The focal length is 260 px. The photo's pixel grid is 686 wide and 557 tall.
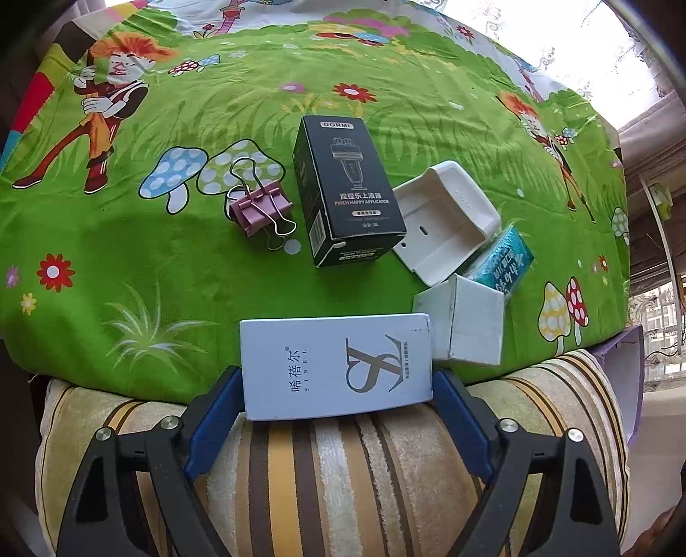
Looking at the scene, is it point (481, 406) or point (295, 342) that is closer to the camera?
point (481, 406)

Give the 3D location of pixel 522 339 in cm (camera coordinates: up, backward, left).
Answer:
(-3.5, -17.0, -14.6)

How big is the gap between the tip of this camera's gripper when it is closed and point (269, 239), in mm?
80

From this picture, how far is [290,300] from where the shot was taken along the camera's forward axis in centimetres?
14.3

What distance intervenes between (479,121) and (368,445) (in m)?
0.334

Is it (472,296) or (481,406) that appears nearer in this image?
(481,406)

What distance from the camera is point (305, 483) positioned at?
82mm

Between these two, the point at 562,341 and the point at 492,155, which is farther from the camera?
the point at 492,155

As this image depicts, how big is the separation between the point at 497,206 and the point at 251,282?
0.683 feet

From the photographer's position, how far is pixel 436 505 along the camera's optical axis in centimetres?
7.6

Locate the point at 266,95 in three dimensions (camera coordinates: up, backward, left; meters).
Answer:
(0.174, -0.174, 0.062)

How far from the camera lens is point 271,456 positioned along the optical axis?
92 millimetres

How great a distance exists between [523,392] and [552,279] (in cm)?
13.2

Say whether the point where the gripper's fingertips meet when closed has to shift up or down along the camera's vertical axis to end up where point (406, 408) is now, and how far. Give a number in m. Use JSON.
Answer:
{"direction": "down", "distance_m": 0.023}

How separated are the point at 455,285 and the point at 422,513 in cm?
10.1

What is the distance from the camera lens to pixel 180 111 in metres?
0.157

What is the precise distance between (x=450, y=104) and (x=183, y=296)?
0.320 meters

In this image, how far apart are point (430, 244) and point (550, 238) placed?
0.544ft

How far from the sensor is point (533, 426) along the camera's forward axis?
0.102 meters

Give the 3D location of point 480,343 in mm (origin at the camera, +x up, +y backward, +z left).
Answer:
(-22, -110, -67)

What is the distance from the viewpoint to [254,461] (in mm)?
88

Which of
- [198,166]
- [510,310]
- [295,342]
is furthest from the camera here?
[510,310]

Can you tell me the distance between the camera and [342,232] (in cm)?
11.3

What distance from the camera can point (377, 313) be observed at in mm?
151

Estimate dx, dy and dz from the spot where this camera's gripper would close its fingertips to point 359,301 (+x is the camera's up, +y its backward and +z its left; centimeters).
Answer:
(3.2, -2.0, -1.3)

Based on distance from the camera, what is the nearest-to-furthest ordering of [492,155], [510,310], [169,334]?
[169,334] < [510,310] < [492,155]

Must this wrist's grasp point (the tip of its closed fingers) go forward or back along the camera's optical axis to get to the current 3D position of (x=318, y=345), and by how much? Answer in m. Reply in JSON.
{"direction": "back", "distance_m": 0.025}
